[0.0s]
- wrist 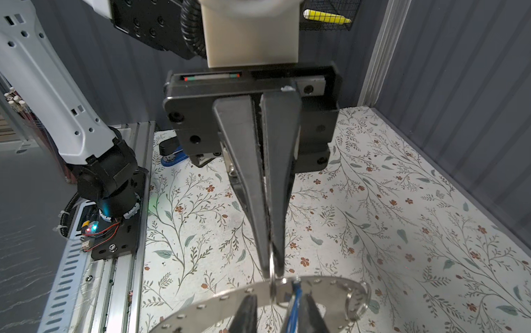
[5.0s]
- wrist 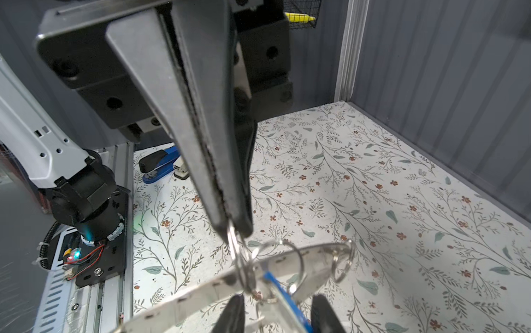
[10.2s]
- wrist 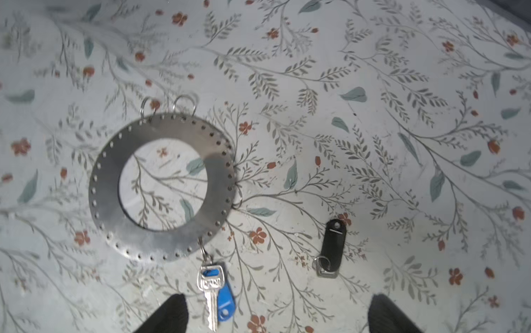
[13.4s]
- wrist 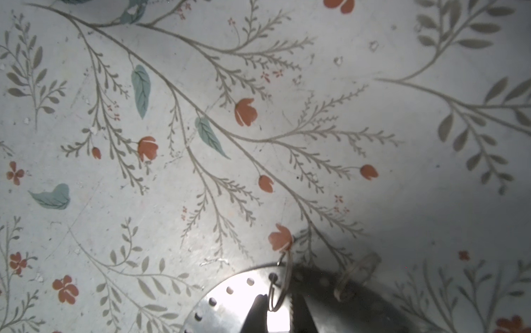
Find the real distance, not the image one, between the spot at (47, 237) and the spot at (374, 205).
0.176 m
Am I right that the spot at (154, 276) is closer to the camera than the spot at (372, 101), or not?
no
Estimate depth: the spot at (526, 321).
0.085 m
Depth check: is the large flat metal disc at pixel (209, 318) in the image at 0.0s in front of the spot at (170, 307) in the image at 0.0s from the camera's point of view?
yes
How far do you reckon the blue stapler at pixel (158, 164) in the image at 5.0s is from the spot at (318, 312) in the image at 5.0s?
0.573 m
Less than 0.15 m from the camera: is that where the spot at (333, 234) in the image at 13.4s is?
yes
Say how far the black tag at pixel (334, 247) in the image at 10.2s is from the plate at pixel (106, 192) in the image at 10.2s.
0.228 m
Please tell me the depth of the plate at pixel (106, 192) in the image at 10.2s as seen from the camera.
0.240 m
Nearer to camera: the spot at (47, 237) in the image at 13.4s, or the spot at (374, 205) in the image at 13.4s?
the spot at (374, 205) in the image at 13.4s
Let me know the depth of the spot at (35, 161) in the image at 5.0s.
0.350 m
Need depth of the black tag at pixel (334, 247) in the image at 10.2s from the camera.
0.233 m
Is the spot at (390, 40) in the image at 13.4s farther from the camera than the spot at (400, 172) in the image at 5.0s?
no
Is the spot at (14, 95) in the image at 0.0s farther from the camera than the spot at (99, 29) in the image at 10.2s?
yes
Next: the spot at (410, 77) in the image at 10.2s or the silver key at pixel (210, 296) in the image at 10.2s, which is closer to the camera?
the silver key at pixel (210, 296) in the image at 10.2s
